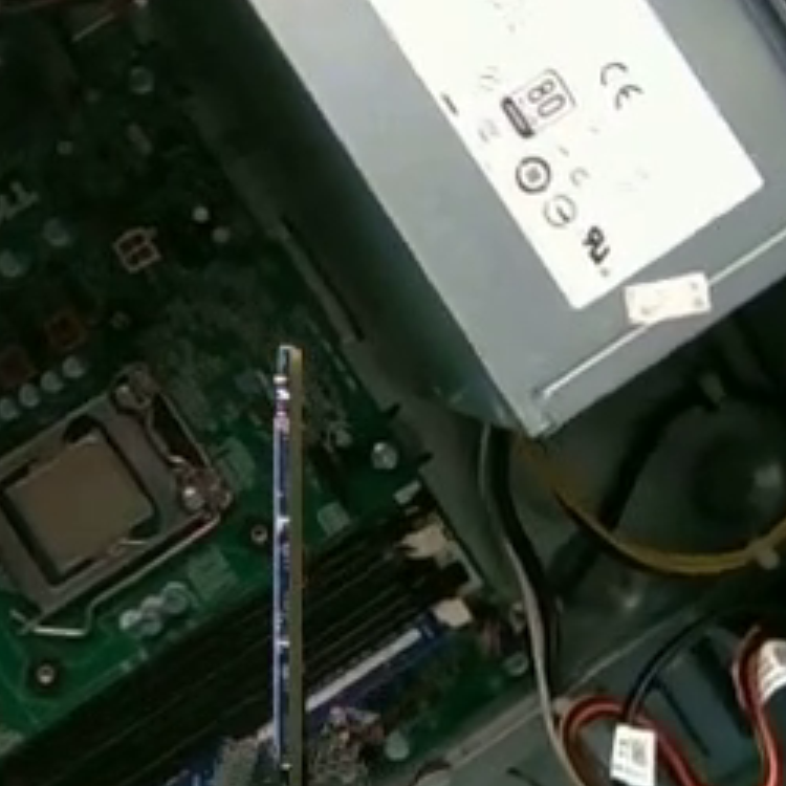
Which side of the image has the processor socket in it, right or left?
Left
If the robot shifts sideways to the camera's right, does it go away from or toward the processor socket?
Away from
